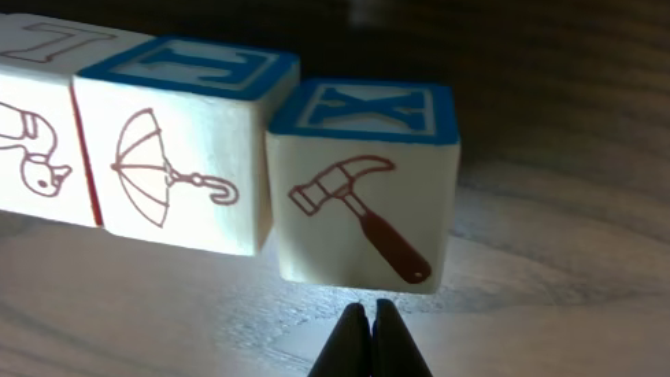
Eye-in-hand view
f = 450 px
- How far away from the viewer does the spot at column 493, row 81 sit?
[1] 9 cm
[2] 5 cm
- [1] 9 cm
- What's the camera's distance to the spot at column 565, row 37?
[1] 39 cm
[2] 4 cm
[3] 8 cm
[4] 18 cm
- [3] 8 cm
- The spot at column 77, row 111 is less than 10 cm from camera, true?
[1] No
[2] Yes
- [2] Yes
- Any idea how far the spot at column 304, row 213 is from the spot at column 102, row 181?
[1] 8 cm
[2] 2 cm
[3] 4 cm
- [3] 4 cm
- What depth does the camera see the spot at column 550, row 318 at?
[1] 12 cm
[2] 6 cm
- [1] 12 cm
- Estimate depth: the spot at column 304, row 213.
[1] 7 cm
[2] 10 cm
[3] 15 cm
[4] 21 cm
- [1] 7 cm
